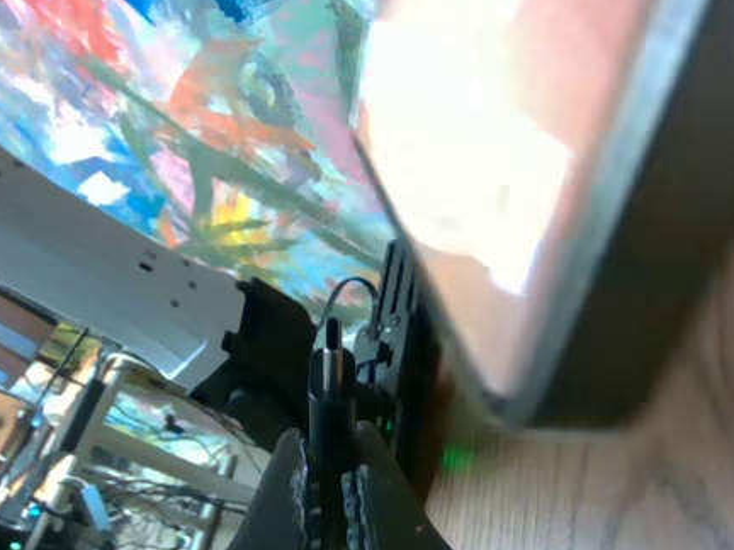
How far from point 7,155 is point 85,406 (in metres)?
1.29

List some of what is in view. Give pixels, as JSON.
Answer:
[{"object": "charger", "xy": [328, 367]}]

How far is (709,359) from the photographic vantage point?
0.926 feet

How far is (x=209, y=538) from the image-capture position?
255.0 centimetres

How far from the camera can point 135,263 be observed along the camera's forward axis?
309mm

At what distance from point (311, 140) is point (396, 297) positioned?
1.899ft

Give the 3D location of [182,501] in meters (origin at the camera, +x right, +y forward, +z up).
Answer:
(-0.860, 2.500, -1.059)

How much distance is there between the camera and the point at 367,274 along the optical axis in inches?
52.18

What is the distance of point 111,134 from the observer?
43.83 inches

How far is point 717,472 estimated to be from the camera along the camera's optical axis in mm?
256

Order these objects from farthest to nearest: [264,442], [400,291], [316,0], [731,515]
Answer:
1. [316,0]
2. [400,291]
3. [264,442]
4. [731,515]

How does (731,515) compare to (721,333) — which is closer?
(731,515)

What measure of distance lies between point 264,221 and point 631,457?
1.05m

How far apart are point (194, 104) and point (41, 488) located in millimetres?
1131

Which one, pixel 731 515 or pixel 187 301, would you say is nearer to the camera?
pixel 731 515

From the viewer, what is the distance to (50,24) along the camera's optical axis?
2.977ft

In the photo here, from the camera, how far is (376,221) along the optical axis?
1.16 metres

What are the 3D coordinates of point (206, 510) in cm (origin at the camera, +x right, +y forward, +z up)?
(-75.6, 253.2, -110.7)
